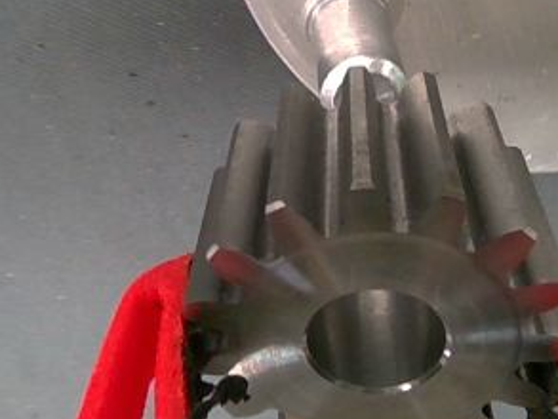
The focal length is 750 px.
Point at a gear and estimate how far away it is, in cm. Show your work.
Pixel: (357, 259)
Edge pixels: (208, 330), (539, 208)
Size in the image = sqrt((539 - 208)^2 + (330 - 208)^2) = 353 px
Real size ≈ 3.7 cm
Depth = focal length * real size / size in the image = 750 * 3.7 / 353 = 7.9 cm
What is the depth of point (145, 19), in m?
0.149
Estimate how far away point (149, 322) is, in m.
0.082
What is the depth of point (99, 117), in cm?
16.2
